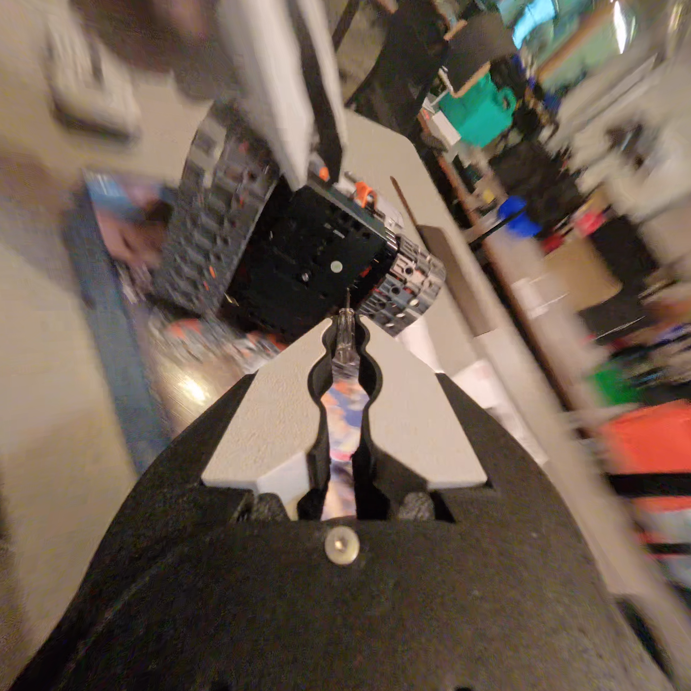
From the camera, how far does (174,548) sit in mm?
52

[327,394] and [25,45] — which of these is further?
[25,45]

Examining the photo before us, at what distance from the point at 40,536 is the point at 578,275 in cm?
195.7

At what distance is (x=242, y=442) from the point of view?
7.1 cm

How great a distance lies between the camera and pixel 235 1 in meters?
0.102

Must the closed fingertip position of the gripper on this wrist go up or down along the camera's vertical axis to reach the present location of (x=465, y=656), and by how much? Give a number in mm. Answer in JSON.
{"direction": "down", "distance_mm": 56}

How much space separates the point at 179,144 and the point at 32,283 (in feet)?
0.732

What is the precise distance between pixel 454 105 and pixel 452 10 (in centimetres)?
431.7

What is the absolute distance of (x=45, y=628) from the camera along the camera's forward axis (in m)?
0.162

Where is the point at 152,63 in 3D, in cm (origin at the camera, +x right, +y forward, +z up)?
(-10.4, 15.6, 15.1)

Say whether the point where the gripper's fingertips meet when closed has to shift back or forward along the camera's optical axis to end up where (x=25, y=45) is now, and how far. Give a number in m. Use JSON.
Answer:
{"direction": "forward", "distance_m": 0.119}

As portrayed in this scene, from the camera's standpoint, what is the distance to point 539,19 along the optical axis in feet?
16.132

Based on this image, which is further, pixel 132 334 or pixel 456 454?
pixel 132 334

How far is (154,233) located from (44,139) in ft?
0.508

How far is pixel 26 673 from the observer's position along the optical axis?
0.040 m

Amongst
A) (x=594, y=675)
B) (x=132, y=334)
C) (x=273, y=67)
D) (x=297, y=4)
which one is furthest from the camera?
(x=132, y=334)

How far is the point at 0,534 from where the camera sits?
16.6 cm

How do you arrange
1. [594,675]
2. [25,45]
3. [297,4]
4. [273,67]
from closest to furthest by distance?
[594,675] < [273,67] < [297,4] < [25,45]

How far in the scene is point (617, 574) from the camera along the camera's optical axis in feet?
1.595

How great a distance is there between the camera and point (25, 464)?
0.180 m

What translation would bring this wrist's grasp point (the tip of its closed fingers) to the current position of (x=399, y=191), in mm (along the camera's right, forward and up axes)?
(112, 448, 304)

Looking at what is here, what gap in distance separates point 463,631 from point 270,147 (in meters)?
0.175

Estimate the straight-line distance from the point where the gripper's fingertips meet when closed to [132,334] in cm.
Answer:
14.5

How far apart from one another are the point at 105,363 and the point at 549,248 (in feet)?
15.866

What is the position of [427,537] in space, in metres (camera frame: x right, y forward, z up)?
(0.014, 0.051, -0.033)

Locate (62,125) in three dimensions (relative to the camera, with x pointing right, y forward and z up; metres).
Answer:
(-0.260, 0.266, 0.202)

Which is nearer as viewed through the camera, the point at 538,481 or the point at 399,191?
the point at 538,481
